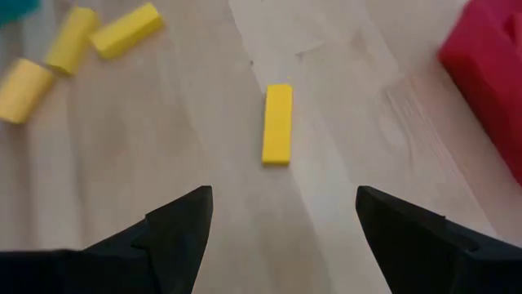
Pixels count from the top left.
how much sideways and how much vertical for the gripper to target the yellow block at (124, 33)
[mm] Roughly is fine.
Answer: left: 159 / up: 72
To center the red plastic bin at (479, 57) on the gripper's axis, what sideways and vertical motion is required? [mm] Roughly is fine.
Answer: right: 175 / up: 50
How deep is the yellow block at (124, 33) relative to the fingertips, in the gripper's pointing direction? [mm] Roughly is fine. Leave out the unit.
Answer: 210
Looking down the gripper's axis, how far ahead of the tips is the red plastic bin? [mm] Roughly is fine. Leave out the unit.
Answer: 142
